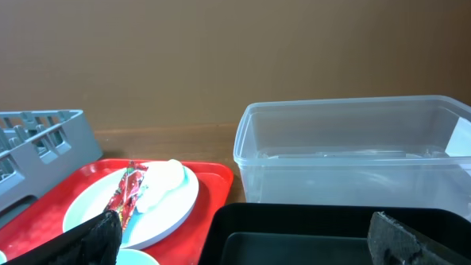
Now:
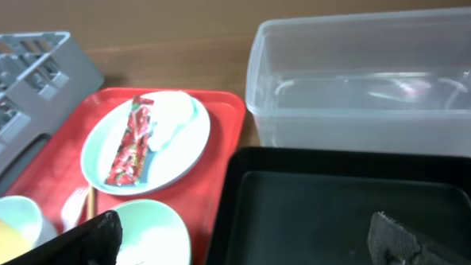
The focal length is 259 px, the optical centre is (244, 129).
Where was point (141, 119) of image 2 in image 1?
[133, 182]
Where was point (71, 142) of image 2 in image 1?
[56, 205]
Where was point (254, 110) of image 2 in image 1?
[241, 161]
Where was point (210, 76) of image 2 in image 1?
[202, 153]
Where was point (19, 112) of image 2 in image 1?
[15, 171]
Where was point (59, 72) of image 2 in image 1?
[64, 142]
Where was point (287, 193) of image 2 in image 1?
[272, 253]
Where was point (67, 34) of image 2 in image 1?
[80, 111]
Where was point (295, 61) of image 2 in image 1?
[279, 138]
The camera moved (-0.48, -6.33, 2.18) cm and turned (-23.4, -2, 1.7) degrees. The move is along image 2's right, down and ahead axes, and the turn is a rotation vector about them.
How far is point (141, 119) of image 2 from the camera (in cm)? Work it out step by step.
Match in image 1: (133, 182)
Lens distortion: small
With the camera's turn undone = (133, 182) rotated by (23.4, 2, -1.7) degrees = (144, 78)
Shift in y = 78 - 119 = -41 px
Pixels from centre = 78 - 129 = -51 px
Depth = (focal length * move down - pixels from centre * move ahead) / shift = (259 * (-6.33) - (-51) * 2.18) / (-41) = (-1639.47 - (-111.18)) / (-41) = -1528.29 / (-41) = 37.3 cm
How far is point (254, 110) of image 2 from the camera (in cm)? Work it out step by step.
Match in image 1: (241, 161)
Lens distortion: small
With the camera's turn undone = (241, 161) rotated by (23.4, 2, -1.7) degrees = (250, 53)
Shift in y = 53 - 110 = -57 px
Pixels from centre = 53 - 129 = -76 px
Depth = (focal length * move down - pixels from centre * move ahead) / shift = (259 * (-6.33) - (-76) * 2.18) / (-57) = (-1639.47 - (-165.68)) / (-57) = -1473.79 / (-57) = 25.9 cm
